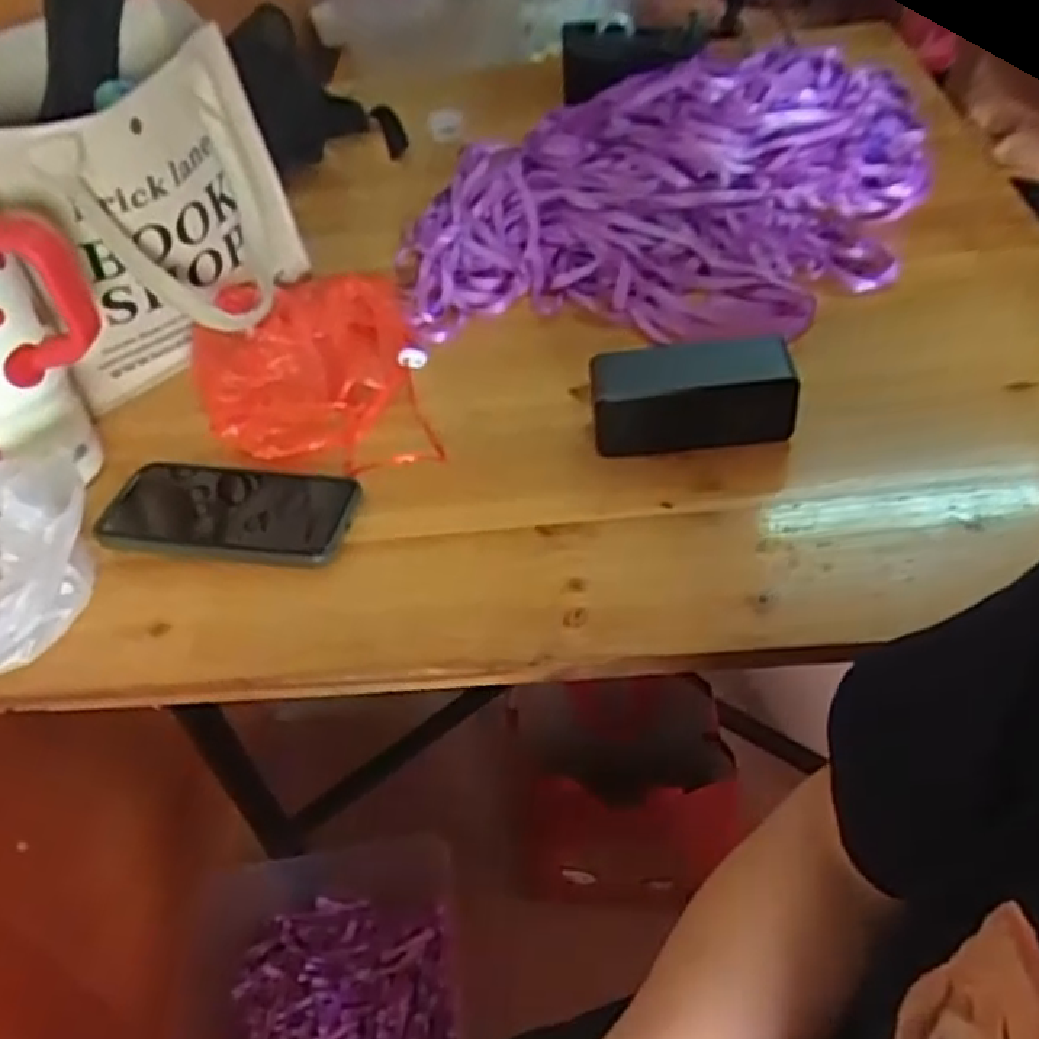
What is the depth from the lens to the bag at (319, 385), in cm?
69.7
